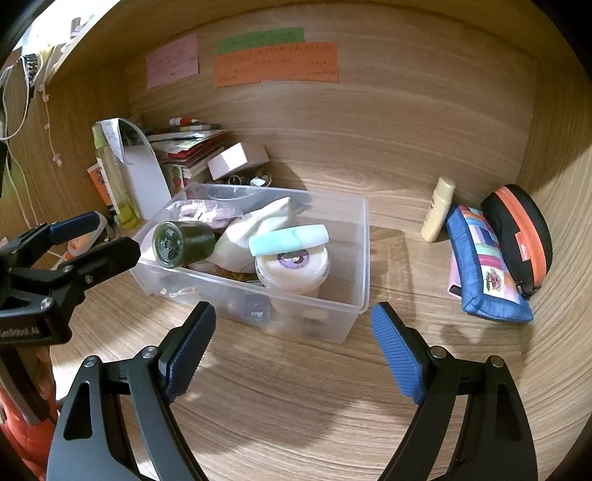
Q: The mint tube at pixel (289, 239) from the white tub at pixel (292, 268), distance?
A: approx. 0.026 m
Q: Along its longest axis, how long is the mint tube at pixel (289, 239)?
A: approx. 0.070 m
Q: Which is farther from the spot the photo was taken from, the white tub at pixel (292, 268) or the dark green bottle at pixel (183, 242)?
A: the white tub
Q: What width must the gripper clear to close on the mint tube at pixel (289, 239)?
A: approx. 0.022 m
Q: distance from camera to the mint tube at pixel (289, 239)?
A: approx. 0.198 m
